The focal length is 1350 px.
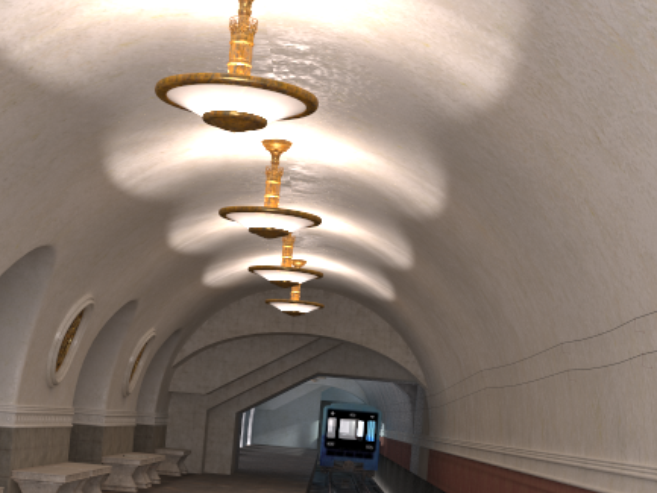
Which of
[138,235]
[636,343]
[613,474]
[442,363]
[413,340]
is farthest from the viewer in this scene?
[413,340]

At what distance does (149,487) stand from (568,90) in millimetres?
15814

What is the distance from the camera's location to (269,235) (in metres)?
13.0

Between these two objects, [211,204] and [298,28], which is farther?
[211,204]

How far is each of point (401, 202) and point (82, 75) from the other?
5.35m

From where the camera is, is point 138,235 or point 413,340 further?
point 413,340

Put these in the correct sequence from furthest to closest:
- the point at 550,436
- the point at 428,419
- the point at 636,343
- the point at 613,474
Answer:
1. the point at 428,419
2. the point at 550,436
3. the point at 613,474
4. the point at 636,343

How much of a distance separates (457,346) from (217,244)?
378cm

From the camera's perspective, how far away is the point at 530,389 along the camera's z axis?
45.7 feet

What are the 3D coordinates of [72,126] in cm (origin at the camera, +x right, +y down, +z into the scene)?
(-206, -96, 1080)

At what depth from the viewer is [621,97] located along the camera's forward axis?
278 inches

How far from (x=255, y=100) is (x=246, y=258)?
14.0 metres

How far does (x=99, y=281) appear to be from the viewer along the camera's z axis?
16.5 metres

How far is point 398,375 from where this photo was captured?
29.7m

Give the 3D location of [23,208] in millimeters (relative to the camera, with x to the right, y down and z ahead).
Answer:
(-2685, -333, 11811)

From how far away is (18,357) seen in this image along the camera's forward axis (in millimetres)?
14716

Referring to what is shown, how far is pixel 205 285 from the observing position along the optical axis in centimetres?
2307

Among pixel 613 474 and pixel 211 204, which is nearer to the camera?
pixel 613 474

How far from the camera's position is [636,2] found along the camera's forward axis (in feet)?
19.9

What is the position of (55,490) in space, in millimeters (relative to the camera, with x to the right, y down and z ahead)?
(-3019, 2699, 14702)

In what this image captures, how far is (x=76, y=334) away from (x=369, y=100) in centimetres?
739

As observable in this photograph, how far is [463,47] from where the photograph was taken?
8371 millimetres

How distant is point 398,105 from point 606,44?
3930 mm
